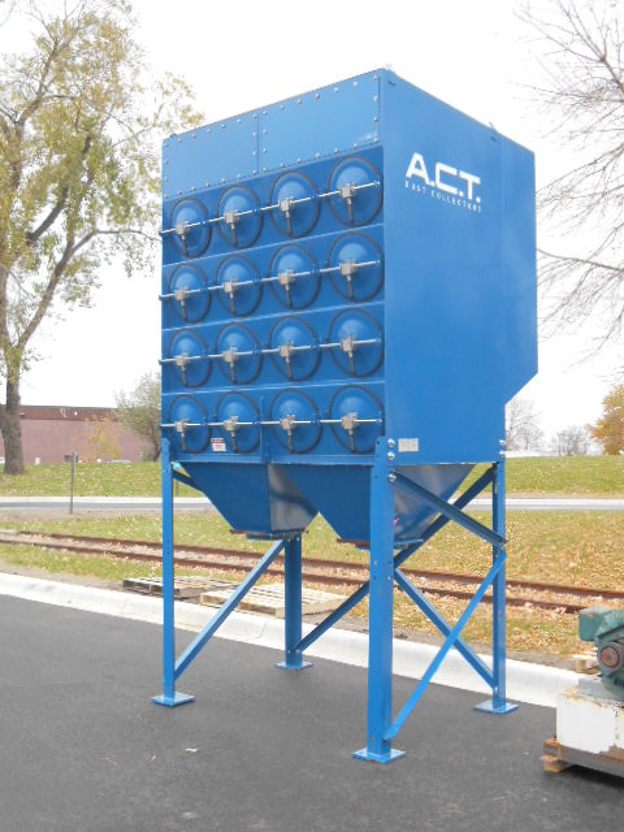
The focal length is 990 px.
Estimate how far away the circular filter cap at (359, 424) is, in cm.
559.3
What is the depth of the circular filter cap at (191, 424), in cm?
647.8
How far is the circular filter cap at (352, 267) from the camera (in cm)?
562.1
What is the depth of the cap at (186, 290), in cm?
650.6
